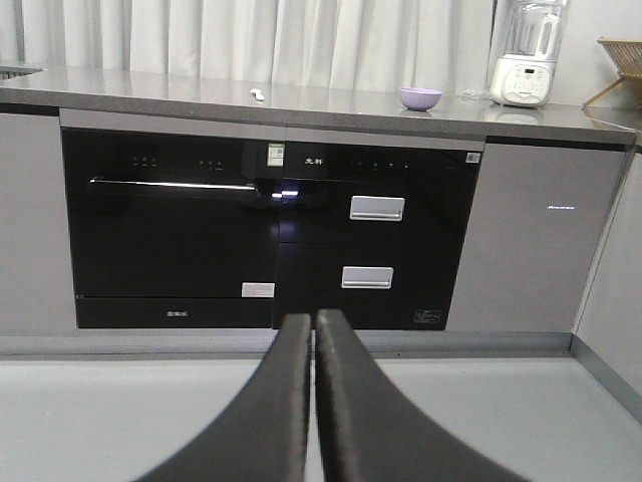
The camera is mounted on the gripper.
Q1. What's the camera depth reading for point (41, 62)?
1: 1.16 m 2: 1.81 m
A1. 2

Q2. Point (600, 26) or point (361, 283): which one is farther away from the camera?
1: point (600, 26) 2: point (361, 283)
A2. 1

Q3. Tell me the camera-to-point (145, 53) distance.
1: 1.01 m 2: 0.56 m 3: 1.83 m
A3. 3

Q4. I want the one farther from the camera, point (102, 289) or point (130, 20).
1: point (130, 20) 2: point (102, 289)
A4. 1

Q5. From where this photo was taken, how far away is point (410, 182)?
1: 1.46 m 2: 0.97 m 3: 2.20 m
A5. 1

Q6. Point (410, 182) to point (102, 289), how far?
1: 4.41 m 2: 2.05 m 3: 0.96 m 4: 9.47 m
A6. 3

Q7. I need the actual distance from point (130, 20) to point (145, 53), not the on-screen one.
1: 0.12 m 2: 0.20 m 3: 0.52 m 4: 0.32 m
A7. 1

